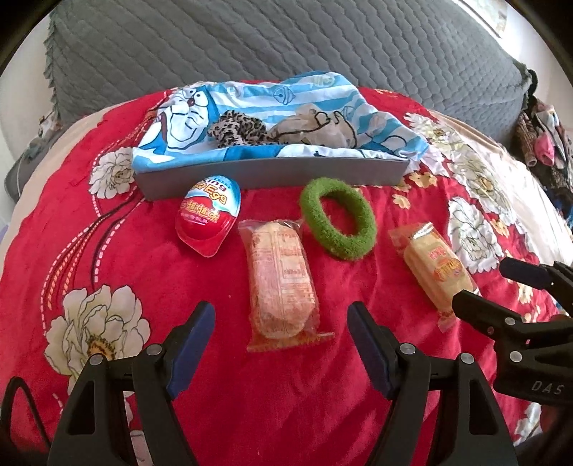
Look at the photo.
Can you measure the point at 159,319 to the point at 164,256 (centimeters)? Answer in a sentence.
As the crow flies, the point at 159,319 to the point at 164,256 is 5.5 centimeters.

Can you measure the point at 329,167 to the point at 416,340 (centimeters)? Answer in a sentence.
As the crow flies, the point at 329,167 to the point at 416,340 is 17.4 centimeters.

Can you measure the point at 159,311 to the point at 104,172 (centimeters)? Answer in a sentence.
As the crow flies, the point at 159,311 to the point at 104,172 is 22.1 centimeters.

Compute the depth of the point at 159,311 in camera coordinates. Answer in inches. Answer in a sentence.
From the viewpoint of this photo, the point at 159,311 is 5.7 inches away.

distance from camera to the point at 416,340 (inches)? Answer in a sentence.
The camera sees the point at 416,340 at a depth of 5.4 inches.

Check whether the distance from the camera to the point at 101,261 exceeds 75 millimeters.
Yep

